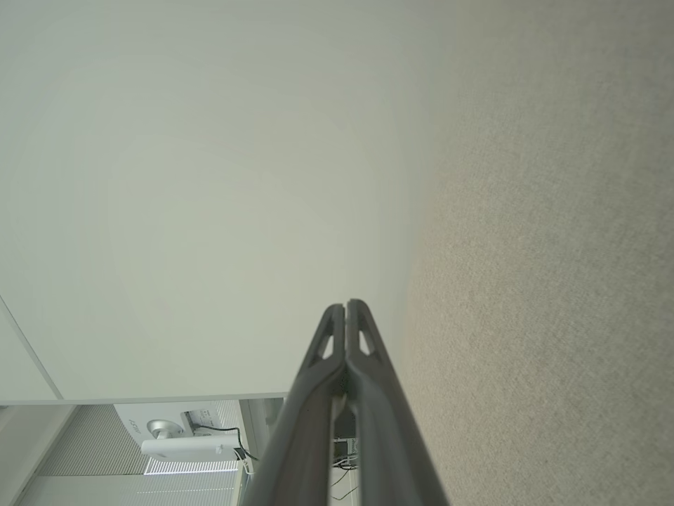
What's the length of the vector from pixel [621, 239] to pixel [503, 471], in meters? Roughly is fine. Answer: I get 0.17 m.
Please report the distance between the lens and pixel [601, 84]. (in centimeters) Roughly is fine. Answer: Roughly 14 cm.
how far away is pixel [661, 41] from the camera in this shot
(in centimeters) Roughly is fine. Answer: Roughly 12 cm from the viewpoint.
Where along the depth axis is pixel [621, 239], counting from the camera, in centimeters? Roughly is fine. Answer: 13 cm, roughly.
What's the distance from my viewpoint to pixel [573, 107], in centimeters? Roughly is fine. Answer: 16 cm, roughly.
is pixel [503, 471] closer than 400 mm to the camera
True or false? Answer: true
